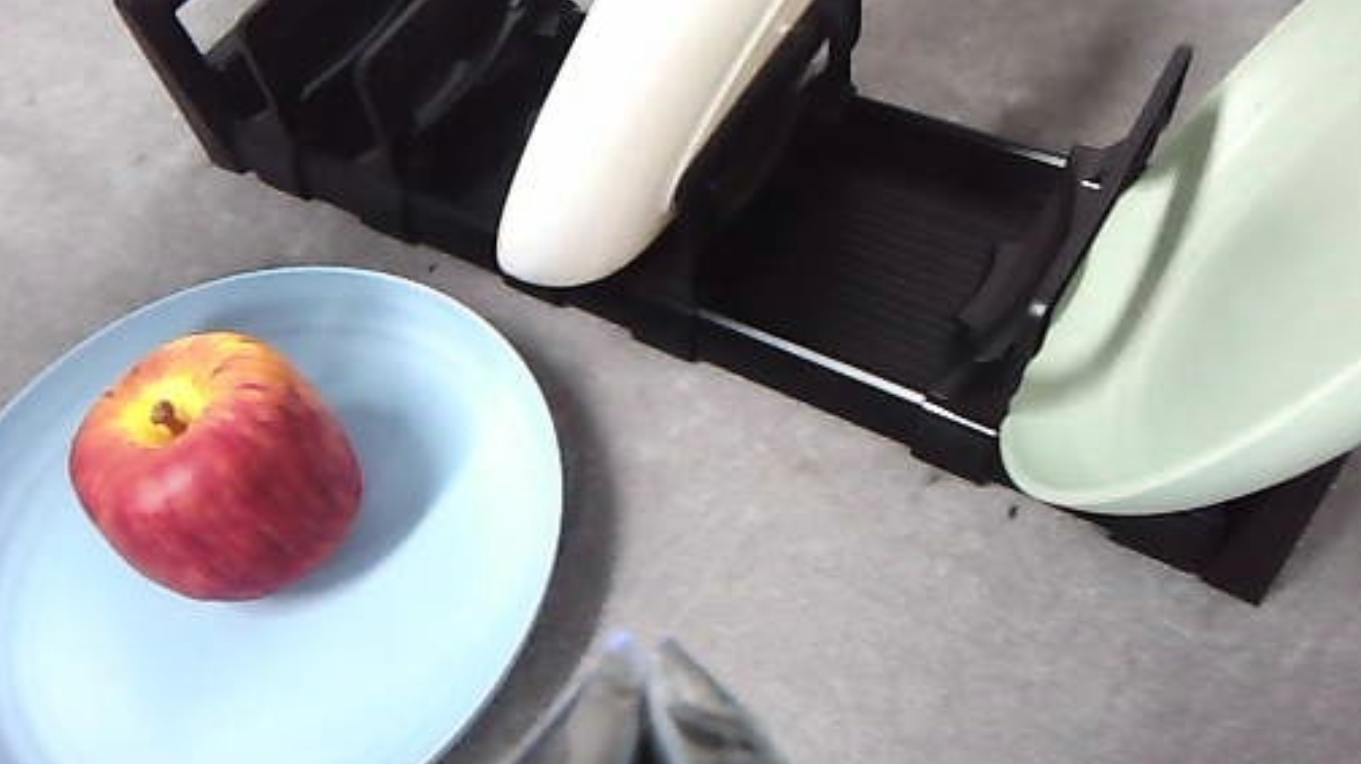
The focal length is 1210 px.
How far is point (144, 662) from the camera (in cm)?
35.8
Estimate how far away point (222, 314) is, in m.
0.411
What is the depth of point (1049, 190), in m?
0.392
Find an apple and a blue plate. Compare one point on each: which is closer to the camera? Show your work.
Apple: at (211, 462), depth ~ 31.4 cm
Blue plate: at (128, 732), depth ~ 34.6 cm
Comparison: 31.4 < 34.6
Answer: apple
